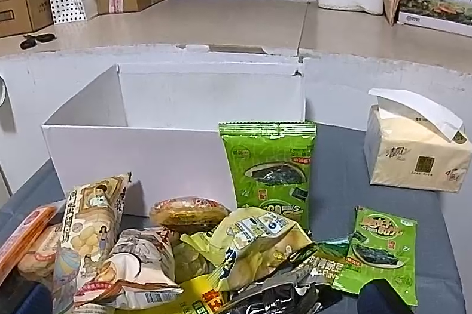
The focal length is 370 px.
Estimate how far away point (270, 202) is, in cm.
34.3
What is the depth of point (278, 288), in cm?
24.4
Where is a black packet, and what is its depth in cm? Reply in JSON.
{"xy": [262, 308], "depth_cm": 24.0}
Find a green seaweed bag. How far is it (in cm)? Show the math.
Location: (268, 165)
Opposite edges: (230, 174), (310, 174)
Size in pixels = 310 − 230 = 80 px
Physical size ≈ 7.0 cm
Depth = focal length × physical size ÷ size in pixels = 370 × 7.0 ÷ 80 = 32.4 cm
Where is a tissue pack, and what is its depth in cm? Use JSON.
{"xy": [417, 153], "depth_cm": 39.1}
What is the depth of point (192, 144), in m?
0.348
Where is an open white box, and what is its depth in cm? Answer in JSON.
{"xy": [148, 147], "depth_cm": 36.3}
